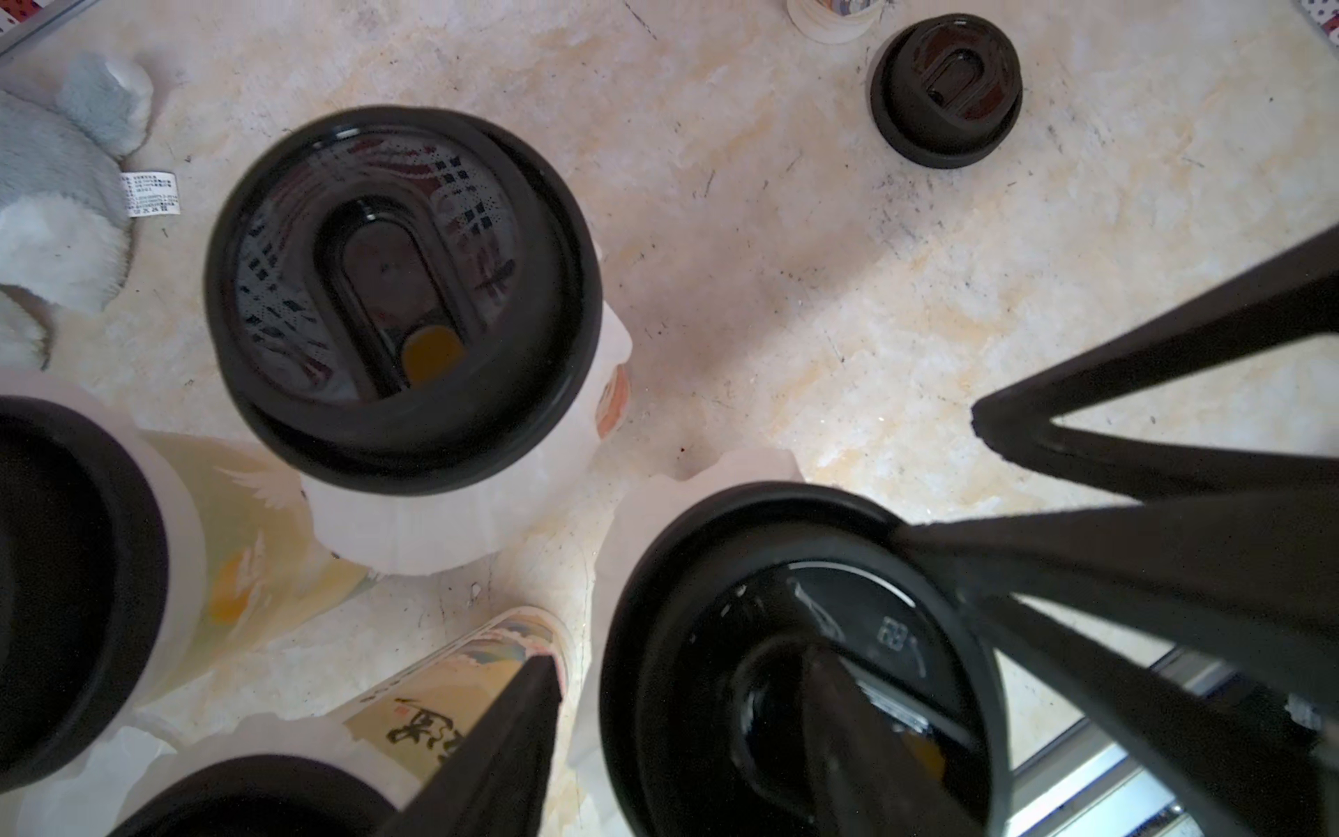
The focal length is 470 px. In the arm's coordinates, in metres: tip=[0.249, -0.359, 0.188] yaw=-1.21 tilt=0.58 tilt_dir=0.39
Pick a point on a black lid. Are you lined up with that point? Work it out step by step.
Black lid: pixel (774, 570)
Where the gripper would land: (677, 679)
Gap right in the picture ≈ 0.020 m
Gap up in the picture ≈ 0.020 m
Picture right, in the arm's axes = (cos(yaw), sin(yaw)) = (cos(-1.21), sin(-1.21)) = (0.353, -0.936)
Picture up, in the arm's axes = (-sin(yaw), cos(yaw)) = (0.936, 0.353)
Move = gap right × picture right + gap up × picture up = 0.020 × (0.353, -0.936) + 0.020 × (0.936, 0.353) = (0.026, -0.012) m
Target = tip + move = (0.249, -0.359) + (0.026, -0.012) = (0.275, -0.371) m
Length of the move = √(0.026² + (-0.012)²) = 0.029 m
Lined up (within 0.02 m)? 0.029 ≥ 0.02, so no
